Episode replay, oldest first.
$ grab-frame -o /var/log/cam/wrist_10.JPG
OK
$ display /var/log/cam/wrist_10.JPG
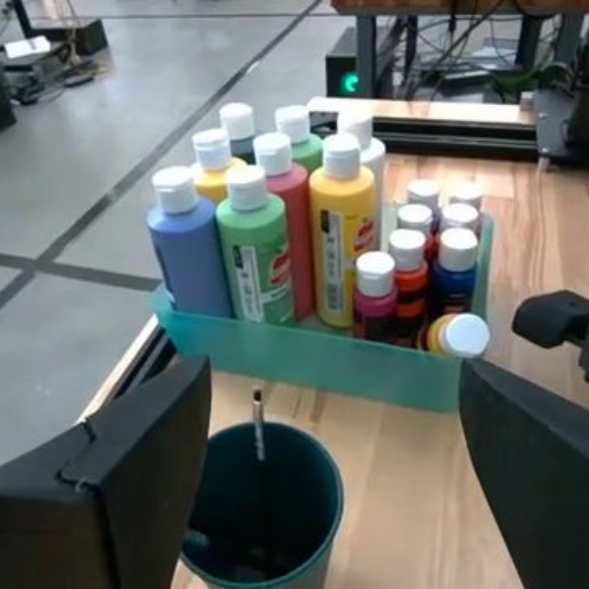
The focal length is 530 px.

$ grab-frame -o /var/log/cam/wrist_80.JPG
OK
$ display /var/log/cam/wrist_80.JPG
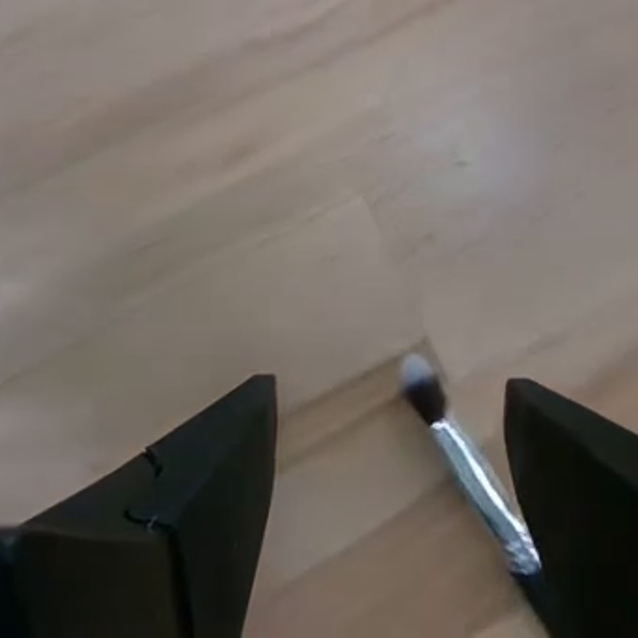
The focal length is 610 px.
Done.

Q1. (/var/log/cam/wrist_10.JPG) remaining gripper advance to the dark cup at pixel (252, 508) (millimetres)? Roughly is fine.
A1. Approximately 143 millimeters.

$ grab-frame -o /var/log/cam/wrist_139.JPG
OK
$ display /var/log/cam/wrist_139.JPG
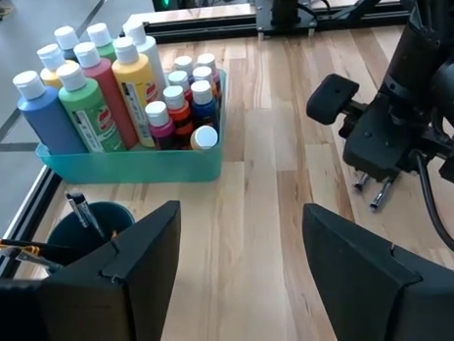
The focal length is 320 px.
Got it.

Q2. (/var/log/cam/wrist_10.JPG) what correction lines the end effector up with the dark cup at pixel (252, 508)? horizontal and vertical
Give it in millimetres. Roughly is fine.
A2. 31 millimeters left and 157 millimeters down in the gripper's own frame.

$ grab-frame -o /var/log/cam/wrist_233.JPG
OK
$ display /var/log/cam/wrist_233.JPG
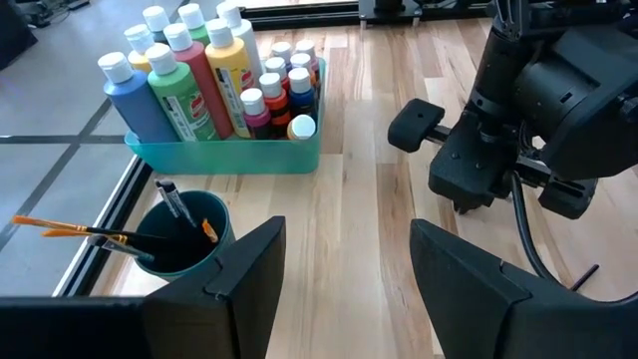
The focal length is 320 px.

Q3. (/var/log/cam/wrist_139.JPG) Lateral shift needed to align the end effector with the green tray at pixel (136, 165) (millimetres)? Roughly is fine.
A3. Estimate: 116 millimeters left.

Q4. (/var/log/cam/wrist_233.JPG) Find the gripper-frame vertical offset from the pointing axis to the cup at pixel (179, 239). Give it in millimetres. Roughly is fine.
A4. Shift 99 millimeters down to line up.

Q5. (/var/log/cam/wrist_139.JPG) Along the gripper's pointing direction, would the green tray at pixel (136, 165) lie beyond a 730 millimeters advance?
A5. No.

